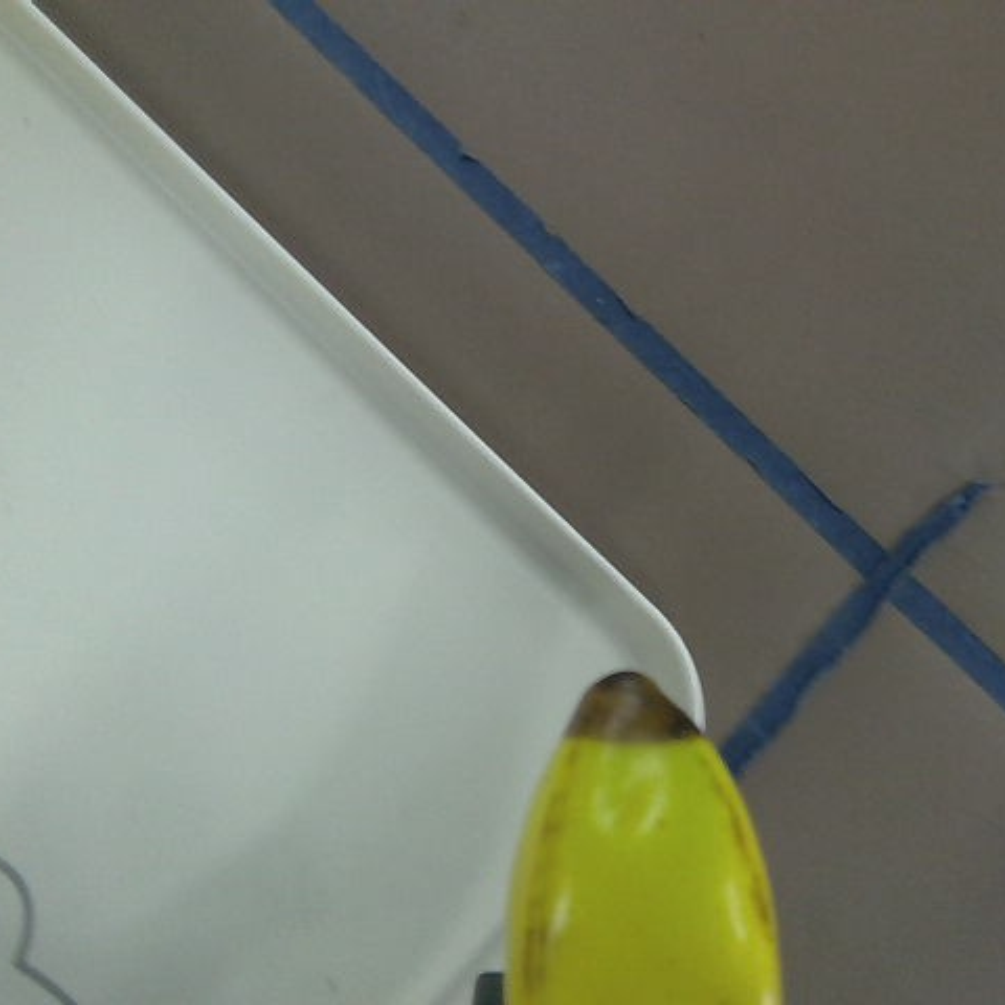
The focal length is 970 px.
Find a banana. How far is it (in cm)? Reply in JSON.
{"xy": [641, 905], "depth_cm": 12.1}
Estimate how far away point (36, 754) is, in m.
0.243
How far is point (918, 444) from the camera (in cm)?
27.7
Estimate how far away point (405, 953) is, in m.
0.243
